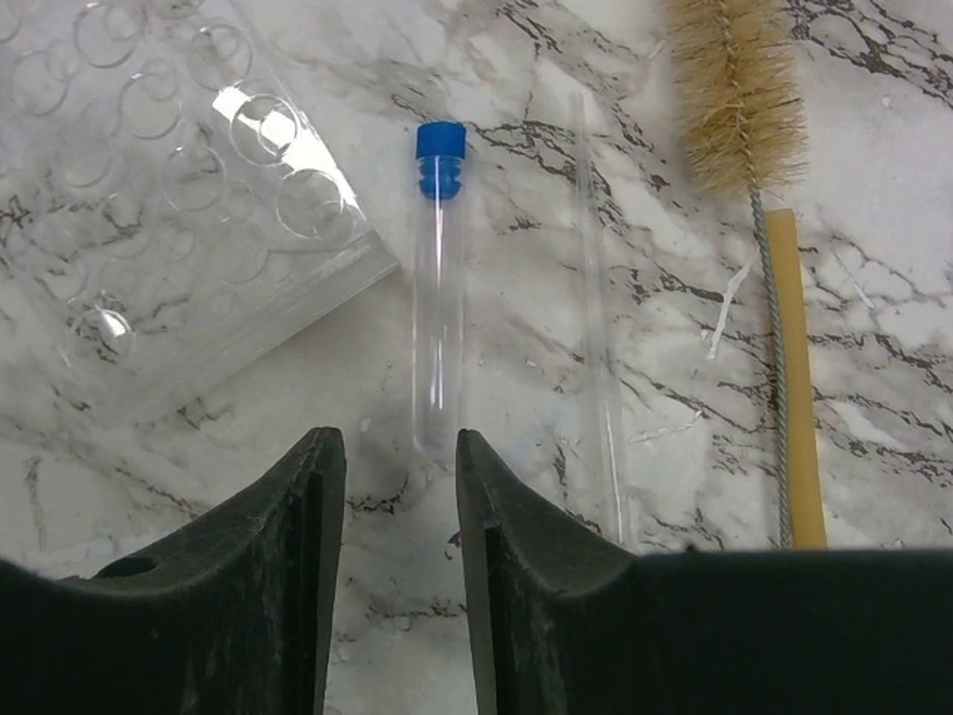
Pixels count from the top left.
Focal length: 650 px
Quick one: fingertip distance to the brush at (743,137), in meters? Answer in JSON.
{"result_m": 0.106}
